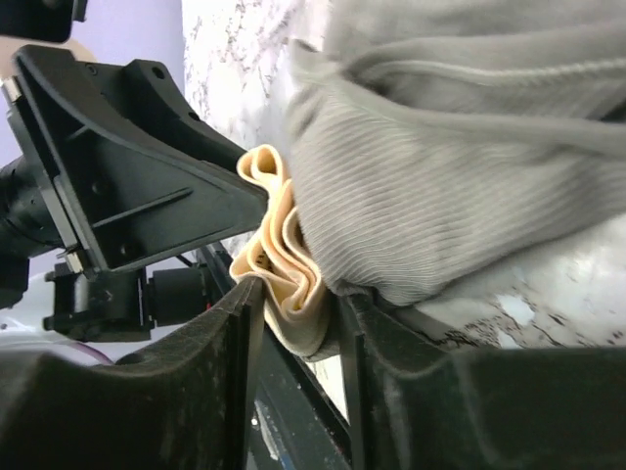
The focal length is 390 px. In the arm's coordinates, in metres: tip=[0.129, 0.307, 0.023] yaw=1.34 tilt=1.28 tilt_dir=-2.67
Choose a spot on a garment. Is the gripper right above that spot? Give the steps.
Garment: pixel (277, 257)
Where the gripper would land: (301, 288)
Error right in the image ≈ 0.003 m
Error up in the image ≈ 0.013 m
Image right, in the arm's axes = (cos(yaw), sin(yaw)) = (cos(1.34), sin(1.34)) = (0.229, 0.973)
Image up, in the arm's axes = (-sin(yaw), cos(yaw)) = (-0.973, 0.229)
Move = error right × image right + error up × image up = 0.003 × (0.229, 0.973) + 0.013 × (-0.973, 0.229) = (-0.012, 0.006) m
Target = tip + move = (0.129, 0.307) + (-0.012, 0.006) = (0.117, 0.313) m
Distance to move = √((-0.012)² + 0.006²) = 0.013 m
Lined up (within 0.02 m)? 0.013 < 0.02, so yes
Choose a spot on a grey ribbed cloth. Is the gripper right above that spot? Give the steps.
Grey ribbed cloth: pixel (453, 147)
Where the gripper would land: (301, 288)
Error right in the image ≈ 0.072 m
Error up in the image ≈ 0.043 m
Image right, in the arm's axes = (cos(yaw), sin(yaw)) = (cos(1.34), sin(1.34)) = (0.229, 0.973)
Image up, in the arm's axes = (-sin(yaw), cos(yaw)) = (-0.973, 0.229)
Move = error right × image right + error up × image up = 0.072 × (0.229, 0.973) + 0.043 × (-0.973, 0.229) = (-0.025, 0.080) m
Target = tip + move = (0.129, 0.307) + (-0.025, 0.080) = (0.104, 0.387) m
Distance to move = √((-0.025)² + 0.080²) = 0.084 m
Lined up (within 0.02 m)? 0.084 ≥ 0.02, so no
